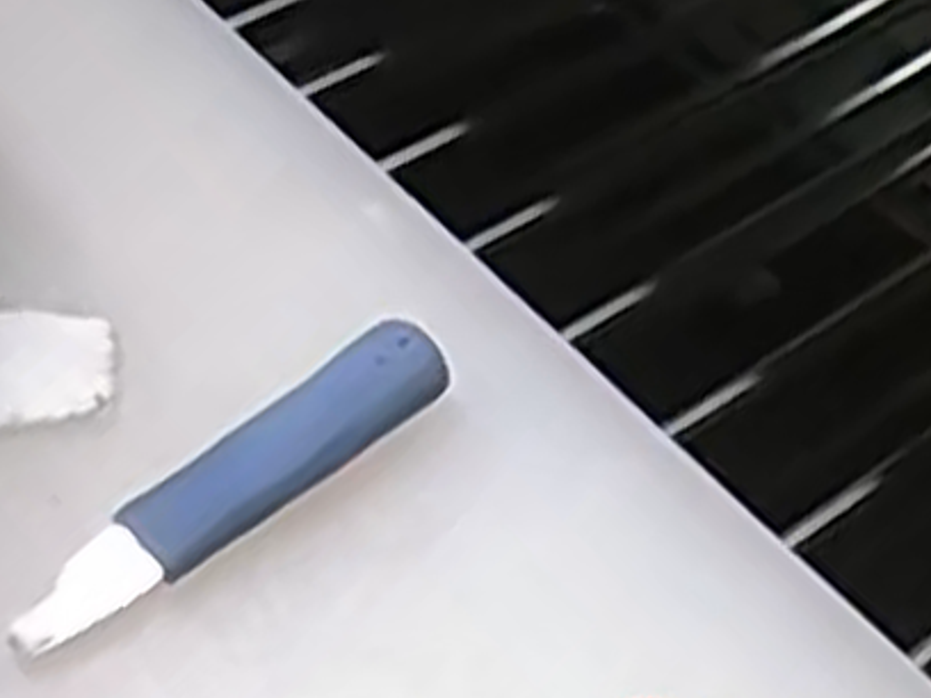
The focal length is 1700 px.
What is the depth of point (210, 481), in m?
0.526
